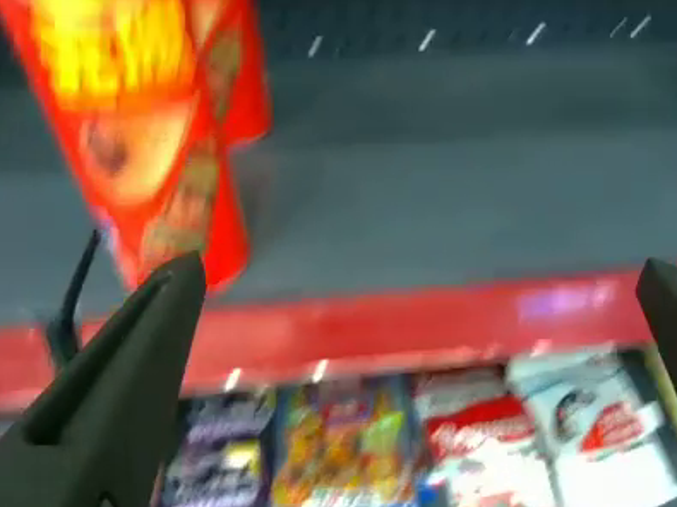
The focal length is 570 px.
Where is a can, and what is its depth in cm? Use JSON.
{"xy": [112, 50], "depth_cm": 19.2}
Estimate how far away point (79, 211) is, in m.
0.334
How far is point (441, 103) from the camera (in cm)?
42.3
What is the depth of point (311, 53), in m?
0.478
